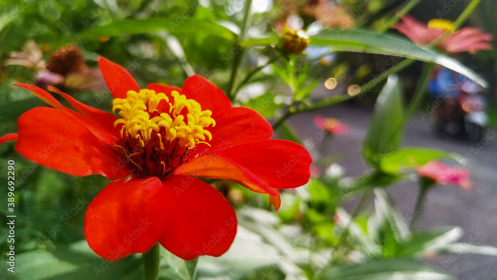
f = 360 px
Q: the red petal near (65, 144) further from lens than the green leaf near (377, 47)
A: no
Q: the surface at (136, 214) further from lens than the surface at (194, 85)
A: no
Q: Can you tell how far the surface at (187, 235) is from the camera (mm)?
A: Approximately 61 mm.
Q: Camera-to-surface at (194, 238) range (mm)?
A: I'd estimate 61 mm.
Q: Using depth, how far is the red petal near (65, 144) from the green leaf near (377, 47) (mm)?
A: Estimated: 77 mm.
